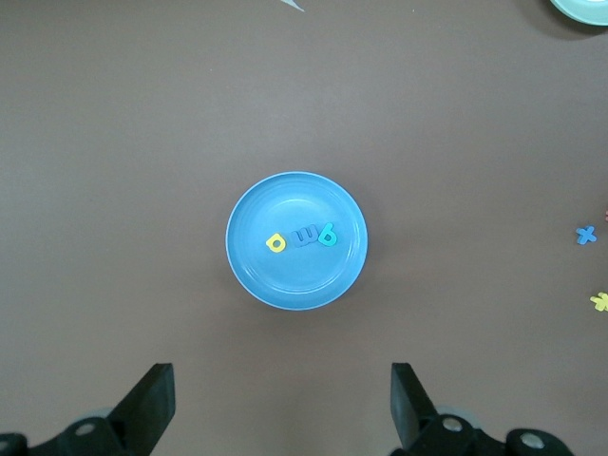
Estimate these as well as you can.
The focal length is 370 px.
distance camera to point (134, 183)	52.4 cm
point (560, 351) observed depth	57.4 cm
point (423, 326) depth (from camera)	56.4 cm
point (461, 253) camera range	54.8 cm
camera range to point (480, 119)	51.9 cm
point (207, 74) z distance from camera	50.3 cm
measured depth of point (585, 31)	50.3 cm
